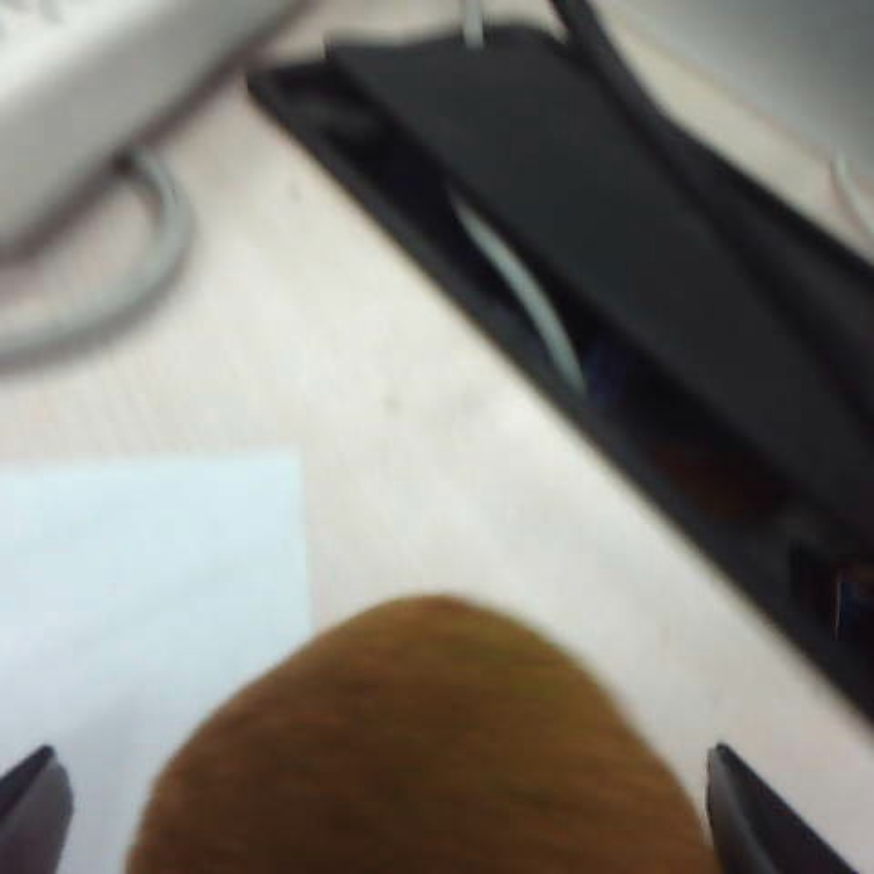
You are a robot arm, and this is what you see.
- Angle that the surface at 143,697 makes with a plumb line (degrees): 90 deg
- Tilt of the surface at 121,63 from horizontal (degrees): 85 deg
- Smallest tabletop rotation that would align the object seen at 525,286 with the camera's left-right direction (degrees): 63 deg
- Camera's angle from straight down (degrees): 40 deg
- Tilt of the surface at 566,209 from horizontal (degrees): 1 deg
